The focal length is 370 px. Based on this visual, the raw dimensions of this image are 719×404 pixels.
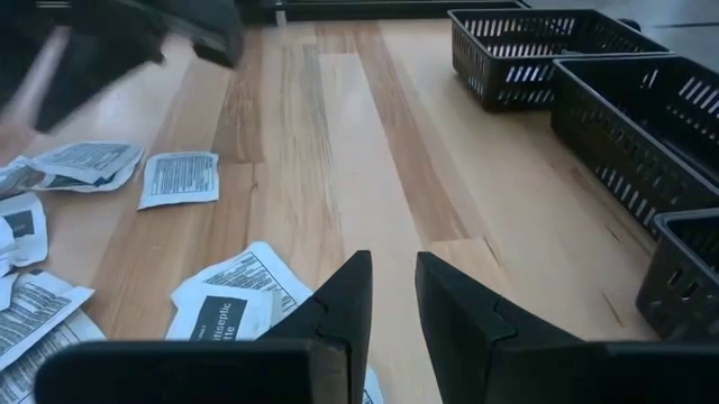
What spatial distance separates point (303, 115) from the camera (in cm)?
30.5

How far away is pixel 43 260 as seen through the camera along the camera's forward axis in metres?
0.19

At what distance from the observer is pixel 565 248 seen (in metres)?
0.21

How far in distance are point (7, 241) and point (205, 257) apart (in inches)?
4.09

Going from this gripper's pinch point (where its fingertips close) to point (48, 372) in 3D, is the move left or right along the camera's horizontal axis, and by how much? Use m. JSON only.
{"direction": "left", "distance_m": 0.041}

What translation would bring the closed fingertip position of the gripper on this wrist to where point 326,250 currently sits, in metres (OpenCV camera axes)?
(-0.029, 0.008, 0.093)

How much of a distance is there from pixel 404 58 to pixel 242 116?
19.4 cm

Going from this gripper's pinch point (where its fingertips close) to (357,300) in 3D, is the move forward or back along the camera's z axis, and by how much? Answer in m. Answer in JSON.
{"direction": "back", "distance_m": 0.036}

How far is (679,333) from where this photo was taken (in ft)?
0.51

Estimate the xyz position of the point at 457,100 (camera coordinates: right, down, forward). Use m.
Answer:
(0.090, -0.094, 0.331)

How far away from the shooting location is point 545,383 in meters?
0.04

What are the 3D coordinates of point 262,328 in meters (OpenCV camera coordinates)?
(-0.044, 0.056, 0.162)

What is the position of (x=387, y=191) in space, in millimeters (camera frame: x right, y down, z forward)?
(18, -8, 239)

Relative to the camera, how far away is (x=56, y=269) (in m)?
0.19

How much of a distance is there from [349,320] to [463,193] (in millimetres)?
190

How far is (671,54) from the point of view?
0.915 feet

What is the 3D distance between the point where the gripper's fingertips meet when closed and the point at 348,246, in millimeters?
97

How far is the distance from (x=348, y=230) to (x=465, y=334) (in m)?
0.15

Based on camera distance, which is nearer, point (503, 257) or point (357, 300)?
point (357, 300)

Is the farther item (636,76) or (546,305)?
(636,76)

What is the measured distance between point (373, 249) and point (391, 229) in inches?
0.74

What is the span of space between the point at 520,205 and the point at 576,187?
0.05 meters

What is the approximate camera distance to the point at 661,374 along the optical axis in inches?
1.38

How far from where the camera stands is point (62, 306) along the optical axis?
0.544 ft

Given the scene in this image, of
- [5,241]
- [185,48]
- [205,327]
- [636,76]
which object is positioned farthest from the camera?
[185,48]

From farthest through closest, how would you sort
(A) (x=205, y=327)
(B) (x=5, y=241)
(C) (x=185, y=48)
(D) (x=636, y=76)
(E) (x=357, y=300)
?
1. (C) (x=185, y=48)
2. (D) (x=636, y=76)
3. (B) (x=5, y=241)
4. (A) (x=205, y=327)
5. (E) (x=357, y=300)
